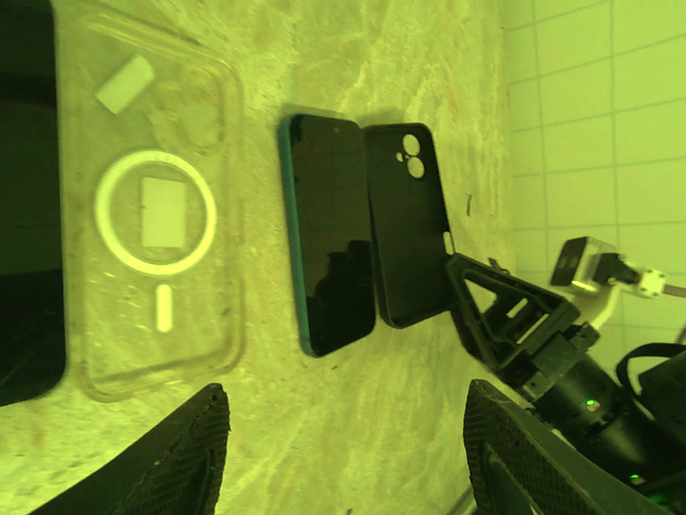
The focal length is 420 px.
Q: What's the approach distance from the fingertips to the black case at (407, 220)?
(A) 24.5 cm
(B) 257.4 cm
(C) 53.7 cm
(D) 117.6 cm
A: A
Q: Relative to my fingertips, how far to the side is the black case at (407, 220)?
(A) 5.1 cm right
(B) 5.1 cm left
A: A
